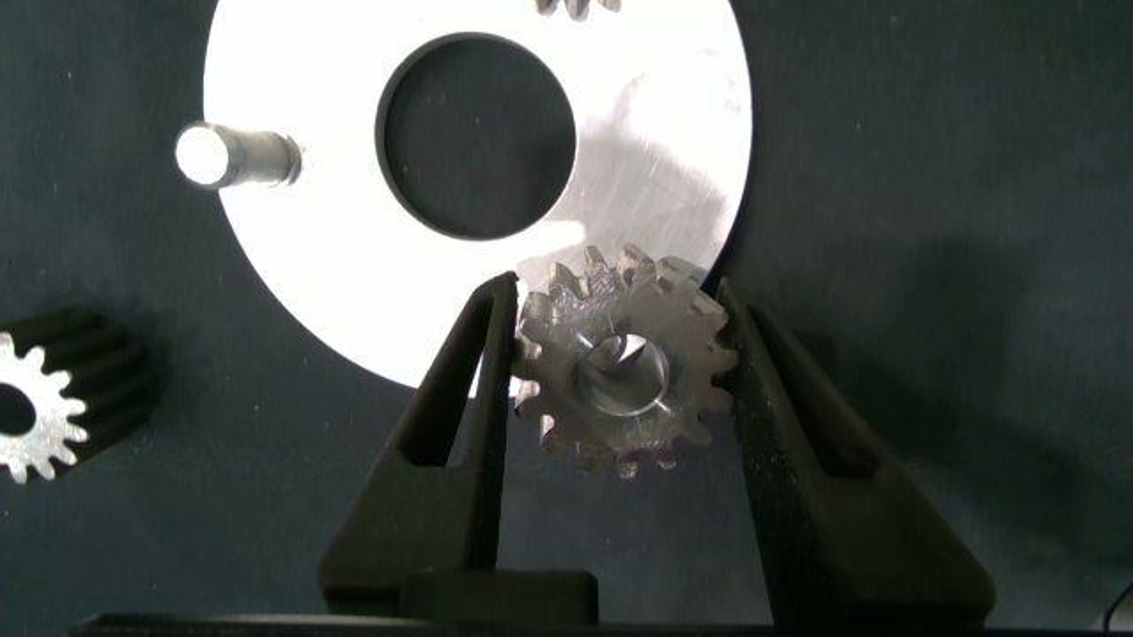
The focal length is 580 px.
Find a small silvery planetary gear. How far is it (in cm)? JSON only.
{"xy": [595, 321], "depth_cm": 10.6}
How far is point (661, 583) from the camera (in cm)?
18.2
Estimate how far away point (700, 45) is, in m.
0.13
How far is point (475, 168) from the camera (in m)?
0.15
